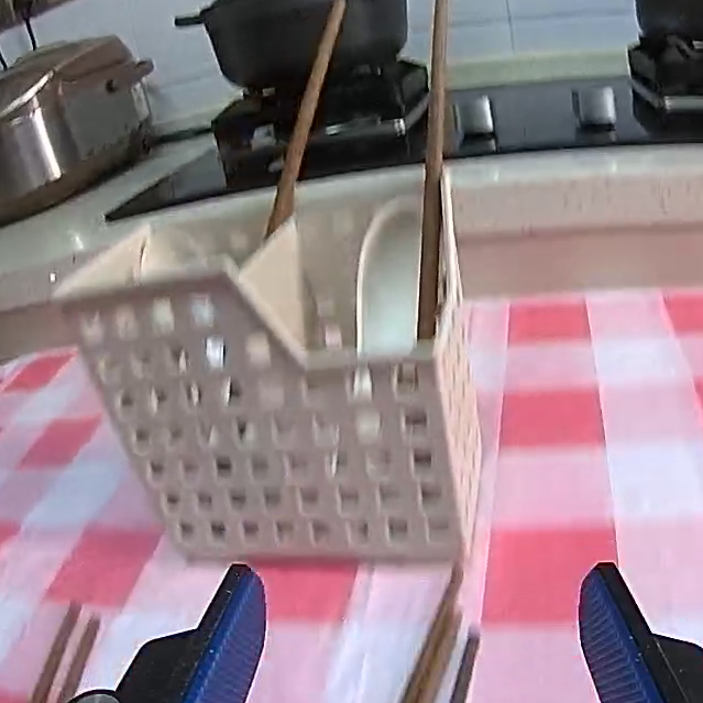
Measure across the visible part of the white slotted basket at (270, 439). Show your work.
True size ≈ 15.3 cm
Opposite edges: (248, 215), (291, 556)
Size in pixels = sqrt((291 - 248)^2 + (556 - 215)^2) = 344 px
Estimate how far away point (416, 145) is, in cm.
58.0
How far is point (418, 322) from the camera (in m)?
0.271
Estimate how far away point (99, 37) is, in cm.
78.3
